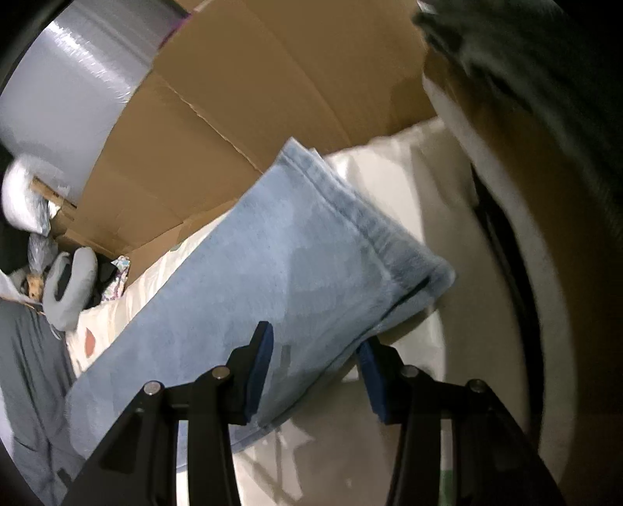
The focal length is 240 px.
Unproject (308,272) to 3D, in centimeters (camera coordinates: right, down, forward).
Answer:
(-0.2, 0.6, 15.5)

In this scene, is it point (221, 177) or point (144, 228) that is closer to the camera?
point (221, 177)

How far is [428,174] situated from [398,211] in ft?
0.13

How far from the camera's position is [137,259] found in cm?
50.7

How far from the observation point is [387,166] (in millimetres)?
174

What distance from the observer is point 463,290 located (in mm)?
121

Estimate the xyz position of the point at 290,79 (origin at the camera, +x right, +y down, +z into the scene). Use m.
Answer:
(-0.019, -0.161, 0.163)

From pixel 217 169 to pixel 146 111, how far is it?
132mm

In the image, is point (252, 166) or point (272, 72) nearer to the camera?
point (272, 72)

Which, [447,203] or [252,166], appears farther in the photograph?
[252,166]

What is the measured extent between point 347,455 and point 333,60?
0.967 ft

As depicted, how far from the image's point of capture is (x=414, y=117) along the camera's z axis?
0.585 feet

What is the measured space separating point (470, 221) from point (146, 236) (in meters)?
0.63

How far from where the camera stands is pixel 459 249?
0.13 m

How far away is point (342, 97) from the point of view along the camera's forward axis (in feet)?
0.57

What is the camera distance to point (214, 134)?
0.23 meters

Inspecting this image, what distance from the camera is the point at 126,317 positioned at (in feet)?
1.30

